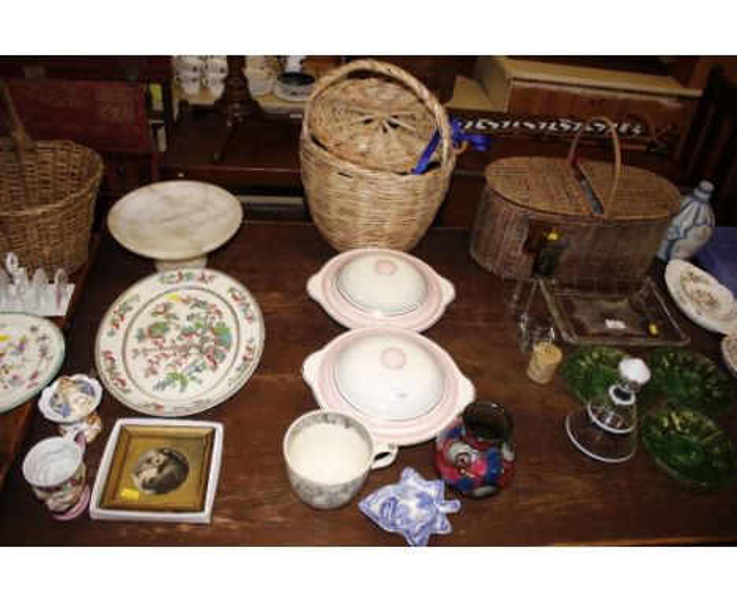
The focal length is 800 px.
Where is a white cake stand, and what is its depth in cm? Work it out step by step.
Position in the image: (175, 222)
Opposite edges: (107, 226), (241, 218)
Size in the image = sqrt((241 - 107)^2 + (226 - 218)^2) = 134 px
Real size ≈ 24.6 cm
Distance = focal length * real size / size in the image = 800 * 24.6 / 134 = 146.9 cm
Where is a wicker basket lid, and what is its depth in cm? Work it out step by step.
Position in the image: (572, 193)
Opposite edges: (487, 175), (679, 200)
Size in the image = sqrt((679 - 487)^2 + (200 - 175)^2) = 194 px
Real size ≈ 38.3 cm
Distance = focal length * real size / size in the image = 800 * 38.3 / 194 = 157.9 cm
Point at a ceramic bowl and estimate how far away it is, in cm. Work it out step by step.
Position in the image: (389, 383)
Opposite edges: (306, 361), (470, 402)
Size in the image = sqrt((470 - 306)^2 + (402 - 361)^2) = 169 px
Real size ≈ 26.2 cm
Distance = focal length * real size / size in the image = 800 * 26.2 / 169 = 124.0 cm
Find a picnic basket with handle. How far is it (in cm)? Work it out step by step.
Position in the image: (577, 211)
Opposite edges: (476, 216), (677, 208)
Size in the image = sqrt((677 - 476)^2 + (216 - 208)^2) = 201 px
Real size ≈ 39.0 cm
Distance = focal length * real size / size in the image = 800 * 39.0 / 201 = 155.2 cm
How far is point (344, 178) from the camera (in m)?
1.429
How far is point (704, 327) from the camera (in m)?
1.522
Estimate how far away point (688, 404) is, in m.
1.394
